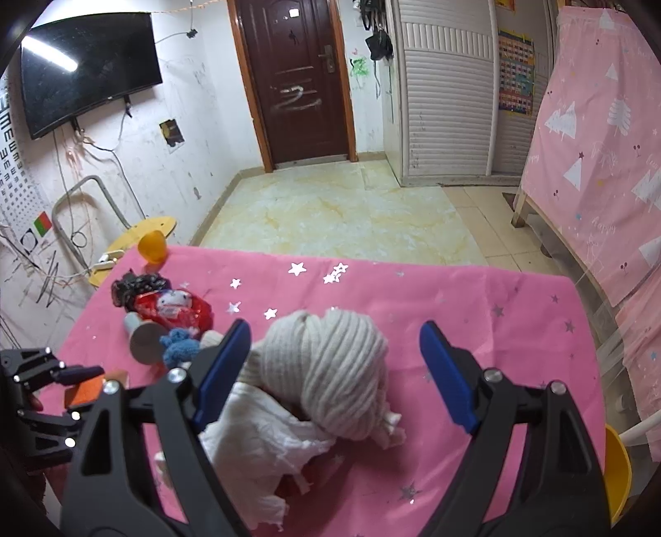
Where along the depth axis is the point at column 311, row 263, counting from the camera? 23.4 cm.
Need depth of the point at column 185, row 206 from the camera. 147.6 cm.
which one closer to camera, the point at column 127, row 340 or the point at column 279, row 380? The point at column 279, row 380.
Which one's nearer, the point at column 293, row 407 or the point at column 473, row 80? The point at column 293, row 407.
